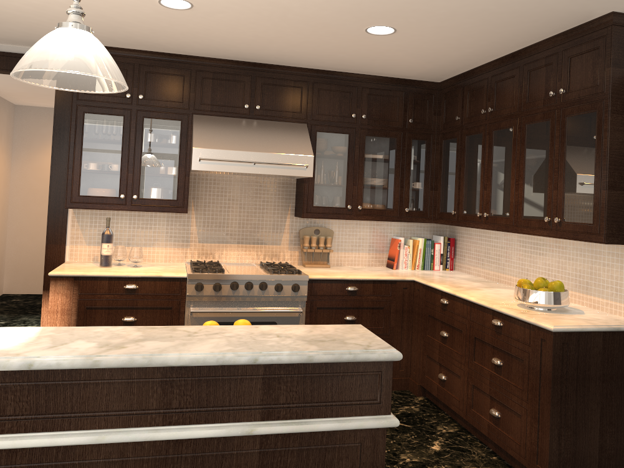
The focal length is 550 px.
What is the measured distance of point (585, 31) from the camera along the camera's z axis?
3.10 metres

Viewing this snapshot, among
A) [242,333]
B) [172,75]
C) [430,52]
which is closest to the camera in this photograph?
[242,333]

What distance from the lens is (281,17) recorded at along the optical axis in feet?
10.6

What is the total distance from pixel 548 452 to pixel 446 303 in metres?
1.25

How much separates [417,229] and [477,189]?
3.45 feet

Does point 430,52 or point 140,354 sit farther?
point 430,52

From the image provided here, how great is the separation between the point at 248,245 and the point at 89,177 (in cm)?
141

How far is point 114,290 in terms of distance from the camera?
3.98 meters

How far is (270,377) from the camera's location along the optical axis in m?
1.51

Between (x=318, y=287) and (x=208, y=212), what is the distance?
1156 mm

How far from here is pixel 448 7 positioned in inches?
115

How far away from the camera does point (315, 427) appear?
5.01ft

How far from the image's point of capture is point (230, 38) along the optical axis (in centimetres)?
372

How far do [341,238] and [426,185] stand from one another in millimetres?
898

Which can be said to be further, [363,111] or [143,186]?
[363,111]

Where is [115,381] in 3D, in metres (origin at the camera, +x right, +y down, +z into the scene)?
(-0.49, 0.36, 1.41)

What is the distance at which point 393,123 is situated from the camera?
4.73m

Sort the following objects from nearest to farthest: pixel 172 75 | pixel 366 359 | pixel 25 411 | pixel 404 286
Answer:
1. pixel 25 411
2. pixel 366 359
3. pixel 172 75
4. pixel 404 286

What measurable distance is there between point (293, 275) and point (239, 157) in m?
0.99

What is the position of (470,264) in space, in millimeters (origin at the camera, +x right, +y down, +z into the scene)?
(1384, 263, 4862)

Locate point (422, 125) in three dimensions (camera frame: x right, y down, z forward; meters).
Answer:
(0.98, -0.96, 4.79)

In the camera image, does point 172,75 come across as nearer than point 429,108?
Yes

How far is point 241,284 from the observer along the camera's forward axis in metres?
4.14
